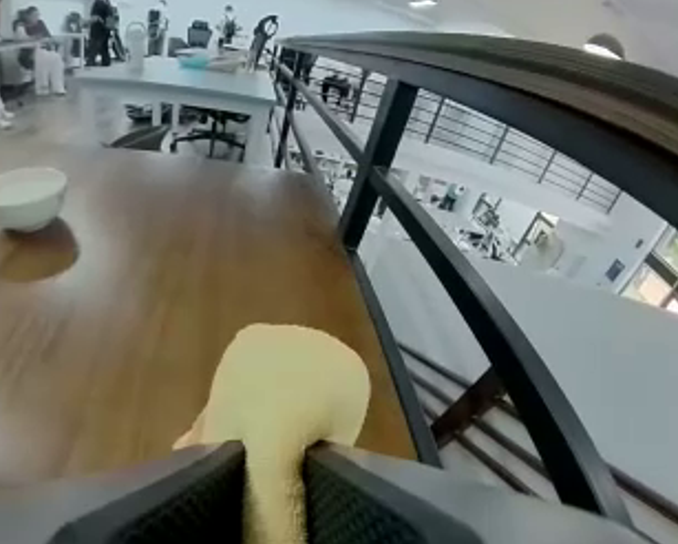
measured depth of the point at (191,140) = 240 cm.
distance from the soft yellow terry cloth at (281,405) to the point at (166,89) = 131 cm.
